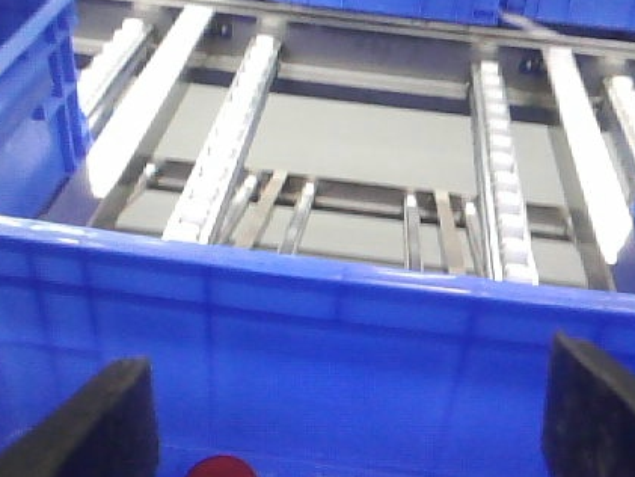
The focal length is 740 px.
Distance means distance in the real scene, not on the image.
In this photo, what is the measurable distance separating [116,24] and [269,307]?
29.01 inches

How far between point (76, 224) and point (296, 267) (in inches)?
12.04

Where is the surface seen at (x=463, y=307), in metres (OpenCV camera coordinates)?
(0.074, 0.035, 0.377)

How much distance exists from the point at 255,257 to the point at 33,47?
1.008ft

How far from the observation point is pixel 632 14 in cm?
161.0

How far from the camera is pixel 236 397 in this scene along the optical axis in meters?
0.440

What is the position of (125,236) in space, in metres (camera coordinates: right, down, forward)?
(-0.100, -0.001, 0.390)

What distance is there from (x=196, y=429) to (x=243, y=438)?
2.9 cm

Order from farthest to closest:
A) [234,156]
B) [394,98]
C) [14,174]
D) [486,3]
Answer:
1. [486,3]
2. [394,98]
3. [234,156]
4. [14,174]

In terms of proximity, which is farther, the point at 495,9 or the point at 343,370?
the point at 495,9

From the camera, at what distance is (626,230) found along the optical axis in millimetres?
660

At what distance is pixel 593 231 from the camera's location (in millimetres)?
664

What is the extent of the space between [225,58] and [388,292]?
2.354 ft

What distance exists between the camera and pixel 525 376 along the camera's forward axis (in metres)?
0.403

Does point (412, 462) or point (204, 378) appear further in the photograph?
point (412, 462)

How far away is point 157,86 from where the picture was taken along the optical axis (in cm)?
82.9

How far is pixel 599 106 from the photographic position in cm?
98.0

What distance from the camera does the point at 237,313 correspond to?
0.398 m

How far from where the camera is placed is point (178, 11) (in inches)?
39.11

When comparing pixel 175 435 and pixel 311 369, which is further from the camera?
pixel 175 435

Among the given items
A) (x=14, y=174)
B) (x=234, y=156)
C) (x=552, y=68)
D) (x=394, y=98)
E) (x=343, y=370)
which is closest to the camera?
(x=343, y=370)

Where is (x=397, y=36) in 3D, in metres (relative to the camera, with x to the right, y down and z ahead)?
(0.108, -0.272, 0.988)
